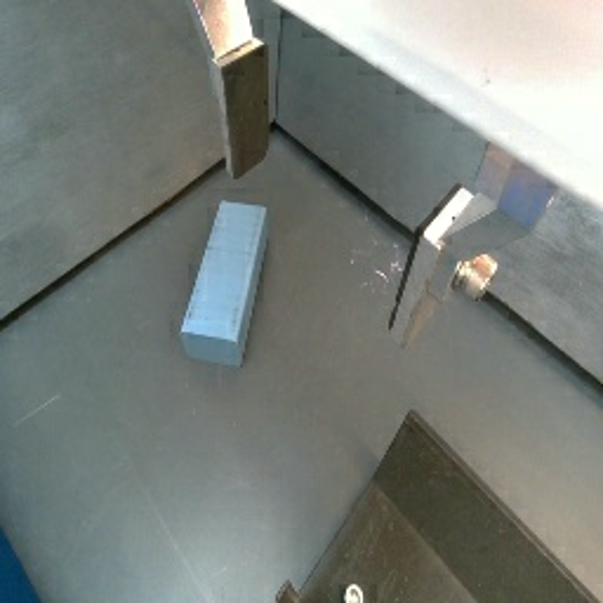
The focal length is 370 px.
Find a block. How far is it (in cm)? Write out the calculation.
Location: (220, 307)
Endpoints: (199, 276), (255, 287)
Apparent size = sqrt((255 - 199)**2 + (287 - 276)**2) = 57 px
Actual size ~ 4.1 cm
Distance from the camera = focal length * actual size / apparent size = 370 * 4.1 / 57 = 26.6 cm
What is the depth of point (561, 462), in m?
0.233
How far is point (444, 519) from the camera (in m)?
0.199
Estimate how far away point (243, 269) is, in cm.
27.2
